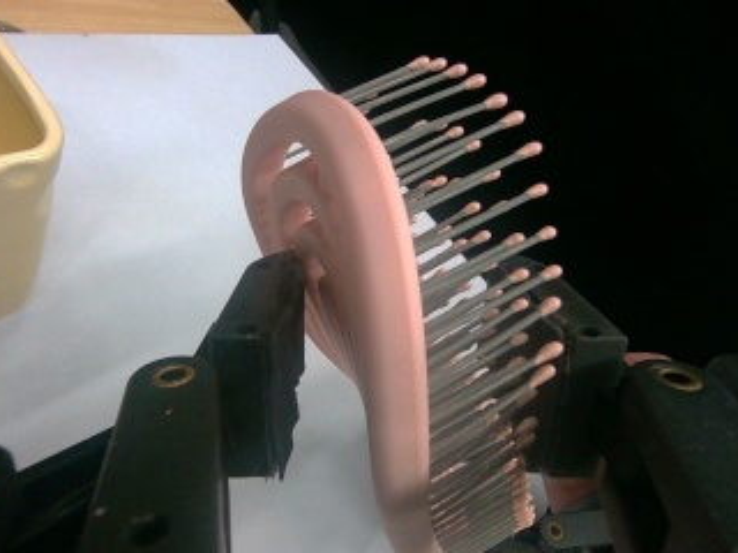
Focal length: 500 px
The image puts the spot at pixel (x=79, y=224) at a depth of 271 mm.
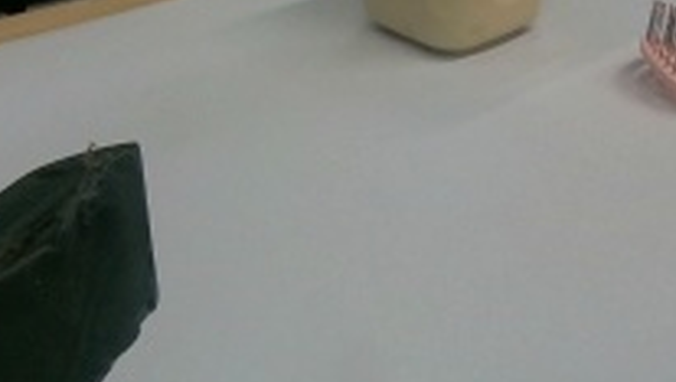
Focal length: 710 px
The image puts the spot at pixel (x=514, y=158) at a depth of 287 mm.
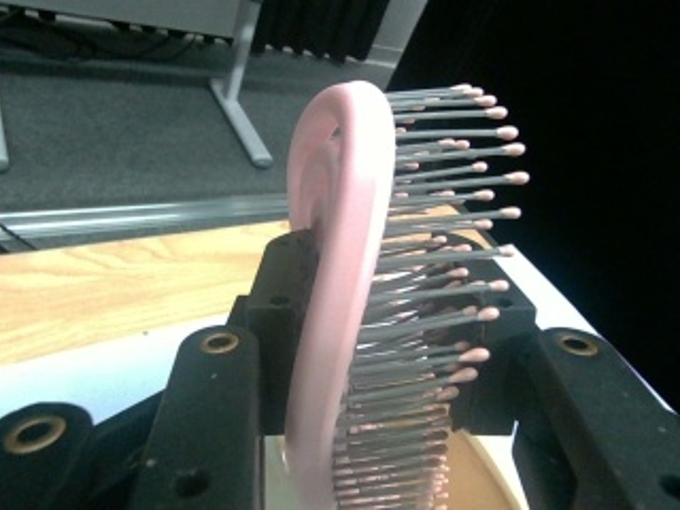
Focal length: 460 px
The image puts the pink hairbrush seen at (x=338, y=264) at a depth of 65 mm.
